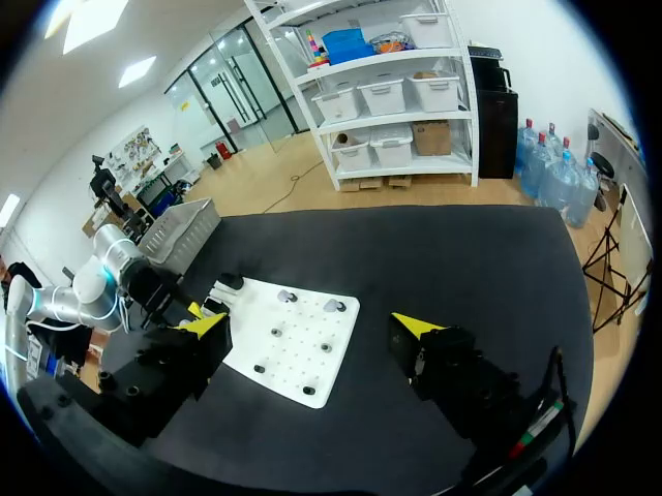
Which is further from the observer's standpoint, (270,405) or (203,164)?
(203,164)

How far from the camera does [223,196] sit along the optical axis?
2.729 metres

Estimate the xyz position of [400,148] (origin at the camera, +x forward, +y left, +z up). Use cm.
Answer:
(134.8, -57.8, 64.7)

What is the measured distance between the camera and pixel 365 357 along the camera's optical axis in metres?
0.235

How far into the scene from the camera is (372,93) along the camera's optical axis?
3.626 ft

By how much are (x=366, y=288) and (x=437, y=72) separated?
4.868ft

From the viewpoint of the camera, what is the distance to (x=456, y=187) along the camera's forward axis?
1.351 metres

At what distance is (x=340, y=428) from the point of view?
7.11 inches

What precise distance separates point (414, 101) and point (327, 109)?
616 millimetres

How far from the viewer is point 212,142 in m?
4.009

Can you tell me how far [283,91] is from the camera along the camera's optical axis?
286.8cm

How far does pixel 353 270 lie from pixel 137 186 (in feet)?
14.163

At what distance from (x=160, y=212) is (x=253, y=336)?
390.8 centimetres

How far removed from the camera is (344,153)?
1539mm

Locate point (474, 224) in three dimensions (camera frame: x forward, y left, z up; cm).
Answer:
(29.2, -25.7, 2.7)

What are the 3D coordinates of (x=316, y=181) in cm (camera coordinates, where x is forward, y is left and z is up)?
(207.7, 1.5, 58.2)

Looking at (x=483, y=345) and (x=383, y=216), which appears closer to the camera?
(x=483, y=345)

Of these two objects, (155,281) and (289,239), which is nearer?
(155,281)

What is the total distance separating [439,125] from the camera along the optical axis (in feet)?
3.921

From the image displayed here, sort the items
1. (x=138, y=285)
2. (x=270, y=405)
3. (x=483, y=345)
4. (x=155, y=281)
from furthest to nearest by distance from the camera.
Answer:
(x=155, y=281) > (x=138, y=285) > (x=270, y=405) > (x=483, y=345)

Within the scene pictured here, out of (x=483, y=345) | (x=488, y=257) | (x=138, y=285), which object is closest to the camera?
(x=483, y=345)

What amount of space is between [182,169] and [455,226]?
16.118 feet

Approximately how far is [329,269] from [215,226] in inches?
16.32
